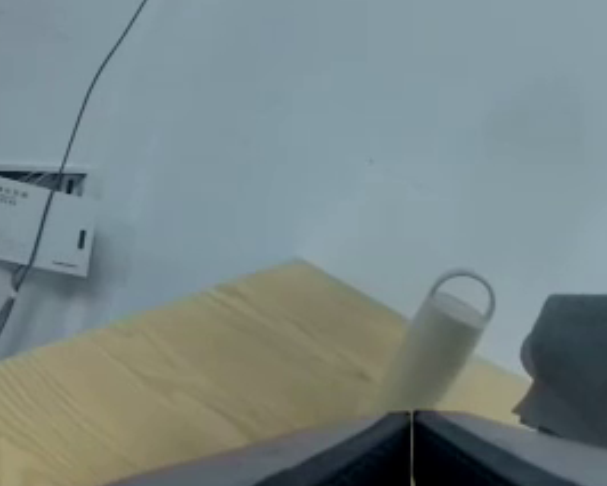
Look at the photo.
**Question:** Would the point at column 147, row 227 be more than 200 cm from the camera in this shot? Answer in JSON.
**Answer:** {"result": false}

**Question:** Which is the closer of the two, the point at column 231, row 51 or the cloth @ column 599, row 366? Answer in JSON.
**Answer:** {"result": "cloth @ column 599, row 366"}

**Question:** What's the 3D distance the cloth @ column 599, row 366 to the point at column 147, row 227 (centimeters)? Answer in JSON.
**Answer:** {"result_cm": 100.7}

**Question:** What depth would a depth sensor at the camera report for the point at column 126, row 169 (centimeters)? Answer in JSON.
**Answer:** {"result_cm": 95.3}

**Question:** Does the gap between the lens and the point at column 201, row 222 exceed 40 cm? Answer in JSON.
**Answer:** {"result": true}

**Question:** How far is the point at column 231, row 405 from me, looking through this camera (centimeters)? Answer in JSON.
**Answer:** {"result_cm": 32.4}

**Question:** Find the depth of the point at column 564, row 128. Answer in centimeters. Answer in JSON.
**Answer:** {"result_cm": 47.3}

